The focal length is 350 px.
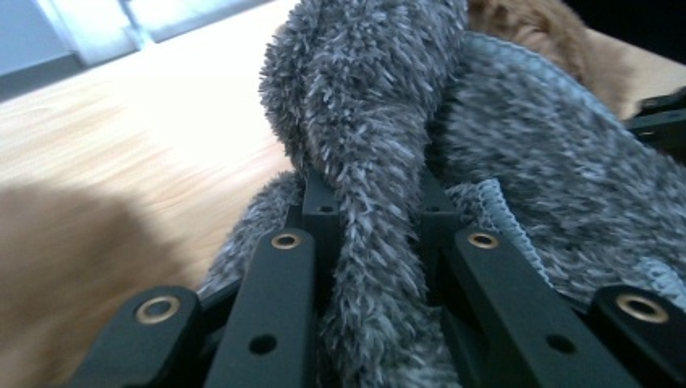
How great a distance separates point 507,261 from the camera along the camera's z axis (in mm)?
68

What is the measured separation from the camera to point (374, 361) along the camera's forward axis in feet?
0.219

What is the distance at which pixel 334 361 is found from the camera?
0.071m

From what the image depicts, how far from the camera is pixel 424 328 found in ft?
0.235

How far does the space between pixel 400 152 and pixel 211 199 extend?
209 mm

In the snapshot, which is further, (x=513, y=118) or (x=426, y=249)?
(x=513, y=118)

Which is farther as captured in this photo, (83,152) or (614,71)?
(614,71)

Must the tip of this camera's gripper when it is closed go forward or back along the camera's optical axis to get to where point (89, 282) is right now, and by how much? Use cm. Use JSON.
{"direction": "forward", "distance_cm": 11.8}

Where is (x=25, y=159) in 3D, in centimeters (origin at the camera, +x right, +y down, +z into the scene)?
(-26.8, -3.0, 29.4)

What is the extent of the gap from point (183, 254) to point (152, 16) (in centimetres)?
188.6

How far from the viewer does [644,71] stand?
1.121 feet

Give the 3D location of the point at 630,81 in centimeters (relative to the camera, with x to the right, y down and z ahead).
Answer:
(27.5, -10.8, 33.3)

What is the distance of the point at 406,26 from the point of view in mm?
99

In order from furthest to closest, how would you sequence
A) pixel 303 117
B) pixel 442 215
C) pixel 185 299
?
pixel 303 117 > pixel 442 215 > pixel 185 299

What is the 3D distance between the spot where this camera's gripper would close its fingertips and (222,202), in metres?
0.181

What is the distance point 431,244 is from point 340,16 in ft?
0.239

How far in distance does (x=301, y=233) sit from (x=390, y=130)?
36mm

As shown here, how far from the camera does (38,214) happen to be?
259 mm

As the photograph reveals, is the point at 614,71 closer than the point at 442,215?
No

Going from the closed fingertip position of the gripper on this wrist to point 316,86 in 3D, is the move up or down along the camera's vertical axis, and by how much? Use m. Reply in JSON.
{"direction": "up", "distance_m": 0.026}

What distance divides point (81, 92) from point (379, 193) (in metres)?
0.390

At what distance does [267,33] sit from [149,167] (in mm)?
216

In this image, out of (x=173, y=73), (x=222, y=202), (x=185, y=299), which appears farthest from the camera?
(x=173, y=73)

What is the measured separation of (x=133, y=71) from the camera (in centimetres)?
36.6

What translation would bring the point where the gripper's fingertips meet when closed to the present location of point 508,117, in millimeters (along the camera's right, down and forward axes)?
(51, -21, 10)

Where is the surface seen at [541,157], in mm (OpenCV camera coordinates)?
(64, -12, 113)

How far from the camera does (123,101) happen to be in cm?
33.8
